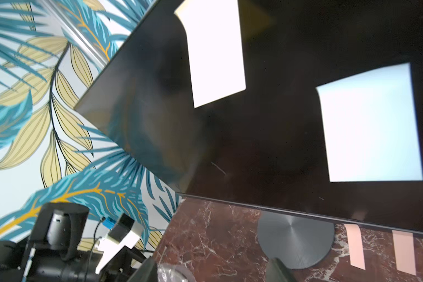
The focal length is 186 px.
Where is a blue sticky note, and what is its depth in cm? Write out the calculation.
Position in the image: (369, 124)
Edge pixels: (362, 73), (376, 181)
Apparent size = √((376 - 362)² + (181 - 73)²) = 109 px
Real size ≈ 7.3 cm
Distance = focal length · real size / apparent size = 186 · 7.3 / 109 = 12.5 cm
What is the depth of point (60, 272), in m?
0.308
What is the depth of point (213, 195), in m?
0.475
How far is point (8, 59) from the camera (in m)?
0.558
